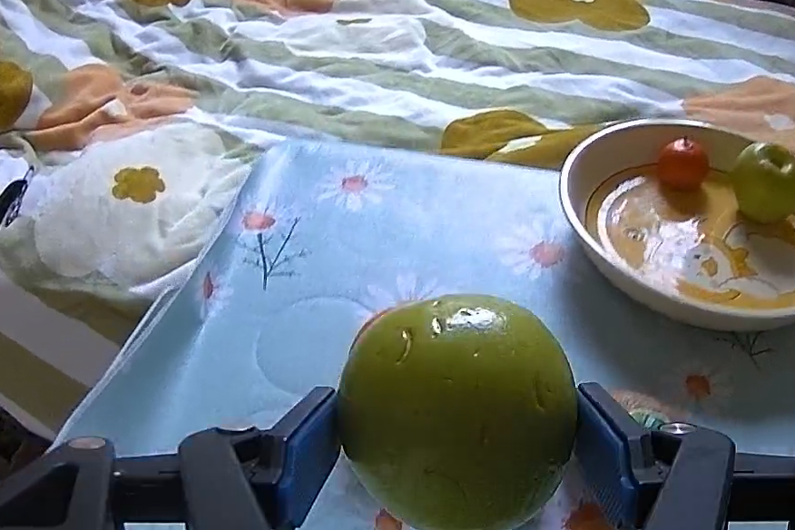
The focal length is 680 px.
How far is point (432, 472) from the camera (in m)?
0.12
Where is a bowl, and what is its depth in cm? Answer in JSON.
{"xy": [682, 254], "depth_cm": 40.0}
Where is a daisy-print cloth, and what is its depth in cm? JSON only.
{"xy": [304, 262], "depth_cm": 39.8}
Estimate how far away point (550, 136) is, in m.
0.80
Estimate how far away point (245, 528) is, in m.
0.07
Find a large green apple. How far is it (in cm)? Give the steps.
Position in the image: (456, 394)
Opposite edges: (338, 416), (576, 416)
Apparent size = 576 − 338 = 238 px
Actual size ≈ 4.7 cm
Distance from the camera = focal length × actual size / apparent size = 680 × 4.7 / 238 = 13.4 cm
